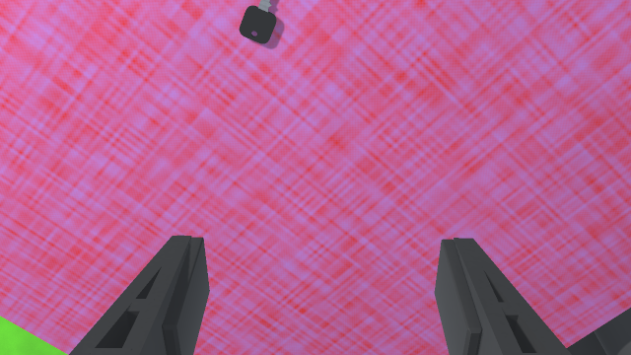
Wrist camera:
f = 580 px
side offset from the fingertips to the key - left by 4.1 centimetres
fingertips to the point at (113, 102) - 32.7 centimetres
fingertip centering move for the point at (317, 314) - left by 0.3 centimetres, down by 27.4 centimetres
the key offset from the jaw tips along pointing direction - 28.0 centimetres
